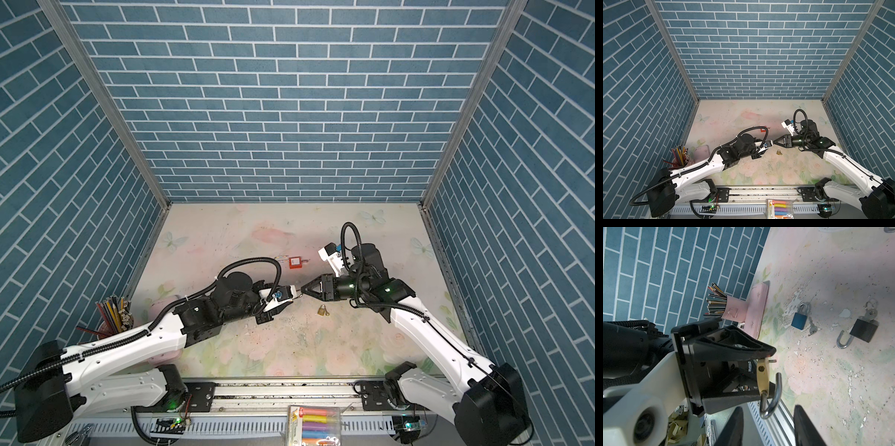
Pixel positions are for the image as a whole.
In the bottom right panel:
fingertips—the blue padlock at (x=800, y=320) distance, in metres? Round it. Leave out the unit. 0.29
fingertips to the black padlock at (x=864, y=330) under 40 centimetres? Yes.
